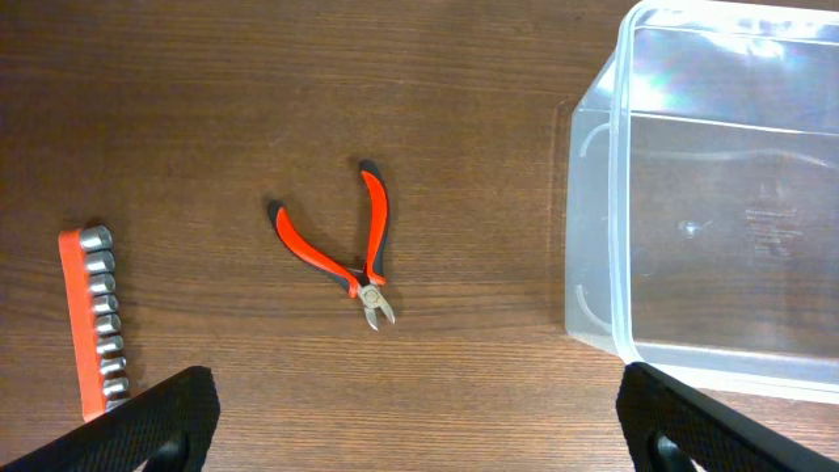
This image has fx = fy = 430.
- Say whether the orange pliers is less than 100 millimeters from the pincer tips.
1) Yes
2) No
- 2
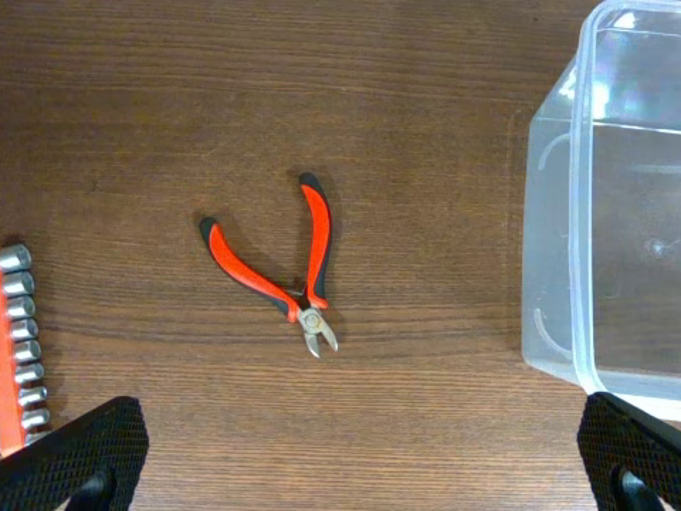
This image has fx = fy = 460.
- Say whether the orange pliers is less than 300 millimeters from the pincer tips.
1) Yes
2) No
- 1
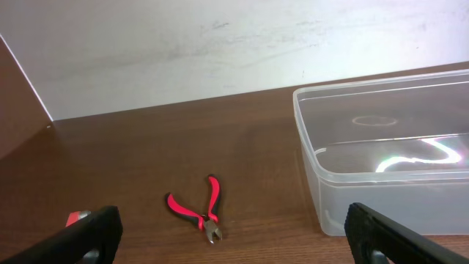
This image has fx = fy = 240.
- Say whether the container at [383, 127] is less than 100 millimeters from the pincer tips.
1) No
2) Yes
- 1
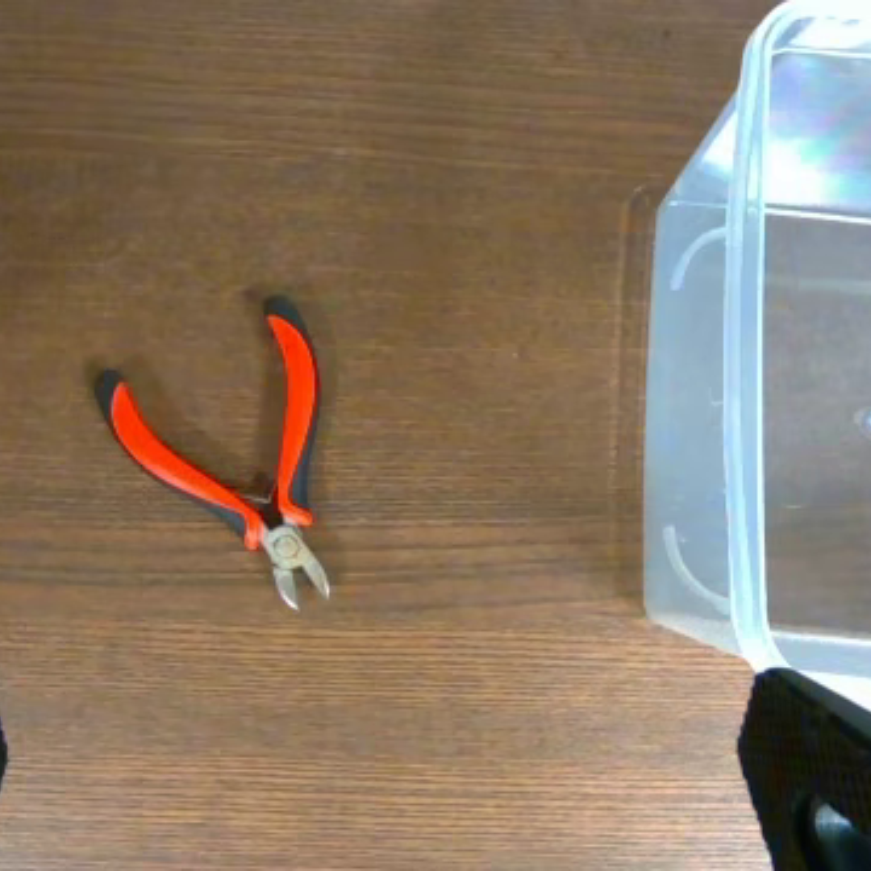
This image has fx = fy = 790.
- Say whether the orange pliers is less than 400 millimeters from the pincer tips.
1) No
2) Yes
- 2
